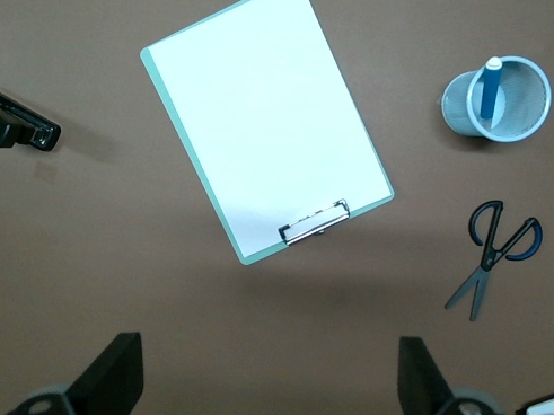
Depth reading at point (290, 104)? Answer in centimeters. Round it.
55cm

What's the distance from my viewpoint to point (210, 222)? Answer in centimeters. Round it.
58cm

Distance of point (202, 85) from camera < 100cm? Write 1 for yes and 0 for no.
1

